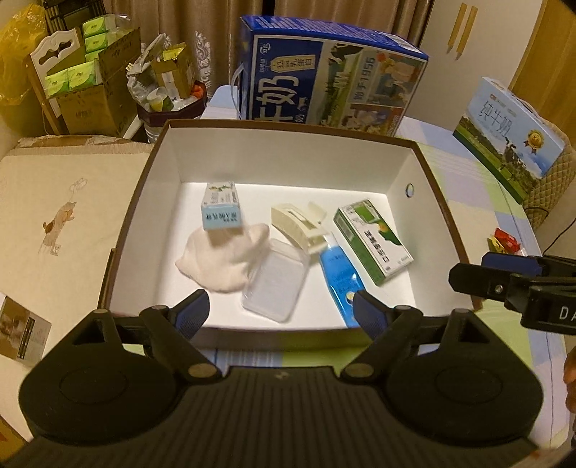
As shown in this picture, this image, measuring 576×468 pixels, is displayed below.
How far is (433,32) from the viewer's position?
86.7 cm

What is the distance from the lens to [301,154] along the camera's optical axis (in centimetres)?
35.4

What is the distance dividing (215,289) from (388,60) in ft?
1.276

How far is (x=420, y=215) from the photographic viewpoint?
32.6cm

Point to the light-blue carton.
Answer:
[508, 130]

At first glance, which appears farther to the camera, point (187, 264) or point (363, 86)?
point (363, 86)

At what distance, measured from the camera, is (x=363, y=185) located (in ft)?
1.337

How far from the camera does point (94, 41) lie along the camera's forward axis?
75.4 centimetres

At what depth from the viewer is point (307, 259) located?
34.2cm

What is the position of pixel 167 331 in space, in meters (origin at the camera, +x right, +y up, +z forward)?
(-0.038, -0.034, 0.078)

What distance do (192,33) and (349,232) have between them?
1511mm

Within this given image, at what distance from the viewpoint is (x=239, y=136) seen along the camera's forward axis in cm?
32.5

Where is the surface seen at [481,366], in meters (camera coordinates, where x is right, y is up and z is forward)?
(0.053, -0.037, 0.049)

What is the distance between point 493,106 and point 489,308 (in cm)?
48.6

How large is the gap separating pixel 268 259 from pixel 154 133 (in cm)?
90.1

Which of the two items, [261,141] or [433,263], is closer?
[433,263]

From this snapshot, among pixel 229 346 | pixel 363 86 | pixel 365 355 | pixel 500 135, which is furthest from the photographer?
pixel 500 135

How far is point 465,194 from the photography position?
468 mm
